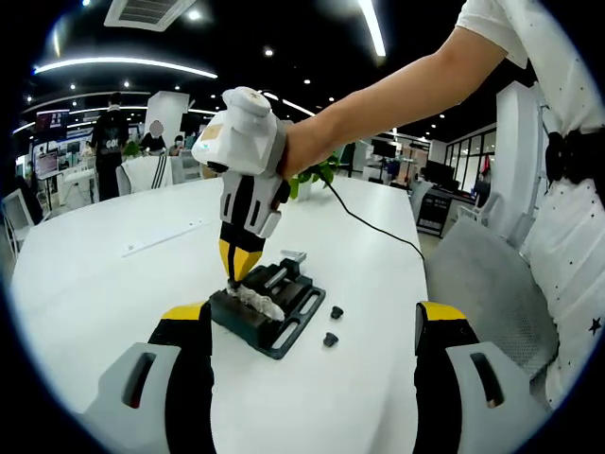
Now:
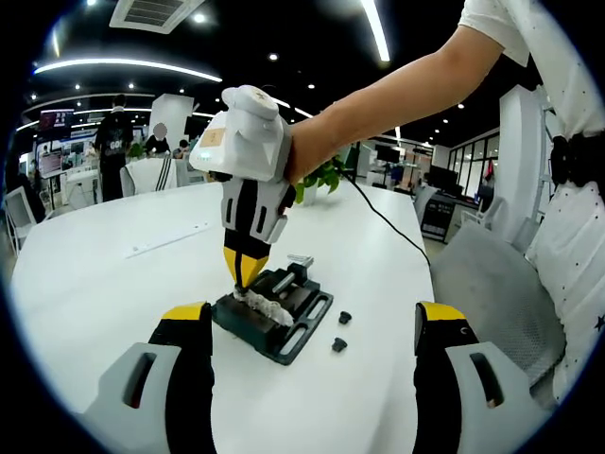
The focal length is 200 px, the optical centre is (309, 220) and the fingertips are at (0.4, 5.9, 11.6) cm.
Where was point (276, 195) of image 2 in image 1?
[269, 189]
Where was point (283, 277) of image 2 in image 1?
[275, 272]
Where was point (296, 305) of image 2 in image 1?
[288, 300]
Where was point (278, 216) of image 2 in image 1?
[270, 210]
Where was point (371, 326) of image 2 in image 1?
[365, 322]
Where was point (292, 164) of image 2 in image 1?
[286, 160]
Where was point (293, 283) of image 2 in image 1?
[285, 278]
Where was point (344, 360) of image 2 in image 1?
[336, 355]
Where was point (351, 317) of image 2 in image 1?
[342, 312]
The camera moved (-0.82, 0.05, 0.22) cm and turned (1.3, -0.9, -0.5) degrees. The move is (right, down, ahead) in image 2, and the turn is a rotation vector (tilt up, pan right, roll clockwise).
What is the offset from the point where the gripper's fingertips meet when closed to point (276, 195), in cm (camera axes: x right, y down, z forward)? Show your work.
Same point in image 1: (269, 189)
Lens distortion: small
With the camera's turn undone = (269, 189) rotated by (-1.3, 0.9, 0.5) degrees = (273, 193)
Shift in x = 273 - 276 = -3 px, too small to triangulate
Depth ≈ 18.6 cm
Right of the camera = (x - centre x) · depth / focal length = (276 - 309) · 18.6 / 200 = -3.1 cm
Down from the camera = (y - centre y) · depth / focal length = (195 - 220) · 18.6 / 200 = -2.3 cm
Offset = (right, down, depth) - fingertips = (-3.1, -2.3, 18.6) - (0.4, 5.9, 11.6) = (-3.5, -8.2, 7.0) cm
Would closing now pinch that exact spot? no
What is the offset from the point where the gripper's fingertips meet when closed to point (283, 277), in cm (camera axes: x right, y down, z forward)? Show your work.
Same point in image 1: (275, 272)
Lens distortion: small
With the camera's turn undone = (275, 272) rotated by (-1.3, 0.9, 0.5) degrees = (278, 276)
Shift in x = 278 - 283 = -5 px, too small to triangulate
Depth ≈ 31.5 cm
Right of the camera ≈ -4.2 cm
Down from the camera ≈ 9.4 cm
Offset = (right, down, depth) - fingertips = (-4.2, 9.4, 31.5) - (0.4, 5.9, 11.6) = (-4.6, 3.5, 19.9) cm
Would closing now pinch that exact spot? no
